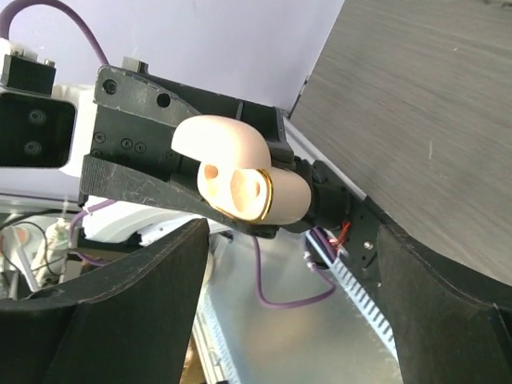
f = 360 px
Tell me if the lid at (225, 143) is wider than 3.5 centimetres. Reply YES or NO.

NO

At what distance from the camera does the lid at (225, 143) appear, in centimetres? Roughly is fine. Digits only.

13

